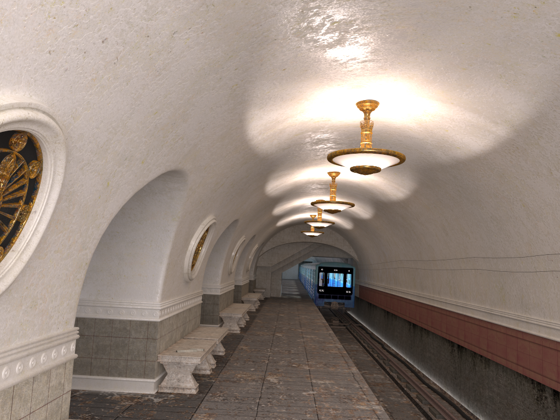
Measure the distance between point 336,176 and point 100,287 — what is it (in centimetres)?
603

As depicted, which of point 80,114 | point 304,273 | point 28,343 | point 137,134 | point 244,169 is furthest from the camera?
point 304,273

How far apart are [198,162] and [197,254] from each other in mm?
3323

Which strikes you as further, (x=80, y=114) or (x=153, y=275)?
(x=153, y=275)

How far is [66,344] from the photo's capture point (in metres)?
3.95

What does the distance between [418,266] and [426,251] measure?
1.37 meters

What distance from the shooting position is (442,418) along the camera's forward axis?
9561 mm

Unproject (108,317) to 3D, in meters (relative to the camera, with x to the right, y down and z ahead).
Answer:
(-2.40, 1.50, 6.76)

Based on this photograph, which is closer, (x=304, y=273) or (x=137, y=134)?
(x=137, y=134)

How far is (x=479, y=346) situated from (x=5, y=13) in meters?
9.68

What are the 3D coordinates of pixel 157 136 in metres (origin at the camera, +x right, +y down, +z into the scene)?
(-1.08, -0.65, 4.27)

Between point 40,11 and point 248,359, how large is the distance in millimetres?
8108

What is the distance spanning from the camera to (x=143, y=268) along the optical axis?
6.83m

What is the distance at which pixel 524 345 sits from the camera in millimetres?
7732

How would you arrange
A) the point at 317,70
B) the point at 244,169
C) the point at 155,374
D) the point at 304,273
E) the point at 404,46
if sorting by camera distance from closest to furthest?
1. the point at 404,46
2. the point at 317,70
3. the point at 155,374
4. the point at 244,169
5. the point at 304,273

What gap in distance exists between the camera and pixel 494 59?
4611 mm

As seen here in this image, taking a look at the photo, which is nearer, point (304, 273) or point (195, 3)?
point (195, 3)

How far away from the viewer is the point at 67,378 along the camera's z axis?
13.1 ft

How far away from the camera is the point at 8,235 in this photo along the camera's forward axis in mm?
3031

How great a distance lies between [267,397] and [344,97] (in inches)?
165

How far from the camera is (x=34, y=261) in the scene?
3270 millimetres

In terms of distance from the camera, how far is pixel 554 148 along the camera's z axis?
5394 millimetres

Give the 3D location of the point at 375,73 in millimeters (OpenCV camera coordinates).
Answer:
(1058, -1518, 5374)
